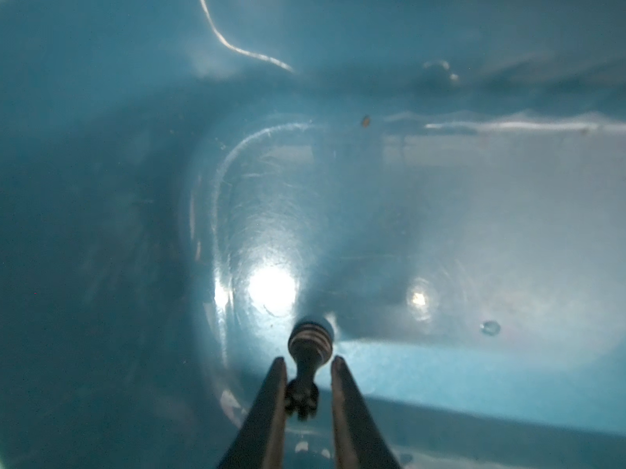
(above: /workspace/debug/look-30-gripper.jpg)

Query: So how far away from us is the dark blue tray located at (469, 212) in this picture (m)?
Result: 0.084
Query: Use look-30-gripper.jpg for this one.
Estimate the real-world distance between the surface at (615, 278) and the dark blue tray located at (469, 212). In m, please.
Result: 0.050
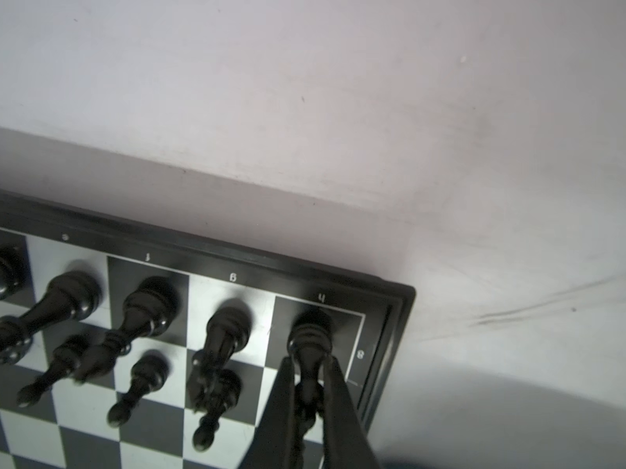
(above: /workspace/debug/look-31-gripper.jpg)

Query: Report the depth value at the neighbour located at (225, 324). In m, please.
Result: 0.102
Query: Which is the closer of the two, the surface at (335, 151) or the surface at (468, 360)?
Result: surface at (335, 151)
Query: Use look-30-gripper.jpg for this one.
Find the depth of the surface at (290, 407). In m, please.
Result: 0.085
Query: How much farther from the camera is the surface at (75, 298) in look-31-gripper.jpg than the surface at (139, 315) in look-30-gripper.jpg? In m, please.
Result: 0.024
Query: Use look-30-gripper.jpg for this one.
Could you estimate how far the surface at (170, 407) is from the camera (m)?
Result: 0.095
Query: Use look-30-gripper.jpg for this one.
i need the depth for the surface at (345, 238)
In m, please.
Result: 0.093
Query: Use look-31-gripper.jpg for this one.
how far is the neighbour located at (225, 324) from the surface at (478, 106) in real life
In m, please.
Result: 0.122
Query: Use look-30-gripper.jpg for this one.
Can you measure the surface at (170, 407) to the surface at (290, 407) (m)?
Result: 0.045
